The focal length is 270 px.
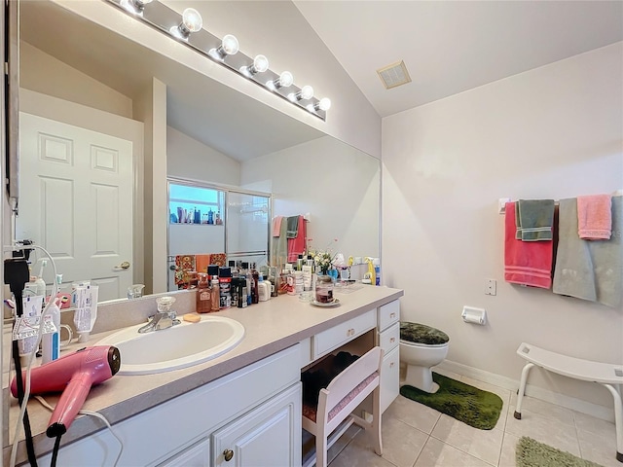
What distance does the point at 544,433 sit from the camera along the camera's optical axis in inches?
63.2

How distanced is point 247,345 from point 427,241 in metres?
1.93

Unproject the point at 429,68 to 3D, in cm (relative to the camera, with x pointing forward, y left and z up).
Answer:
(203, -88, 122)

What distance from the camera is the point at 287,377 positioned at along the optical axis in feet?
3.40

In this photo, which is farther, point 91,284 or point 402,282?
point 402,282

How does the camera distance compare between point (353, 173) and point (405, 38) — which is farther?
point (353, 173)

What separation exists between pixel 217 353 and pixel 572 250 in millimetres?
2115

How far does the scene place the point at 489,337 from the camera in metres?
2.11

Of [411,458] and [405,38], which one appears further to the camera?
[405,38]

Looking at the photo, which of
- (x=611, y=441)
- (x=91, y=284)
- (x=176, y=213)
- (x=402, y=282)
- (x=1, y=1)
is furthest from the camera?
(x=402, y=282)

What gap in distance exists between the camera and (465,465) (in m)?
1.40

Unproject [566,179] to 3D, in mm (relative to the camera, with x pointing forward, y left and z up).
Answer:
(1806, -1682, 357)

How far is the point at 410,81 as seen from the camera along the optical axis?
7.10 feet

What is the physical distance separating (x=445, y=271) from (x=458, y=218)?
46 centimetres

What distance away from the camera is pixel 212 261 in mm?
1410

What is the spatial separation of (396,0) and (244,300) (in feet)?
6.37

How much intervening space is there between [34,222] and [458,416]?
236 cm

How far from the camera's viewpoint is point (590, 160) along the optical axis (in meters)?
1.73

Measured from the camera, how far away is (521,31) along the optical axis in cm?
169

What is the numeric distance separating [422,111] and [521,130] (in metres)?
0.76

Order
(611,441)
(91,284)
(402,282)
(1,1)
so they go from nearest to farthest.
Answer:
(1,1) → (91,284) → (611,441) → (402,282)

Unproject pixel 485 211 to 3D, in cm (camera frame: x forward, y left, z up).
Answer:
(211, -134, 17)

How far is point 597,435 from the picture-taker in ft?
5.19
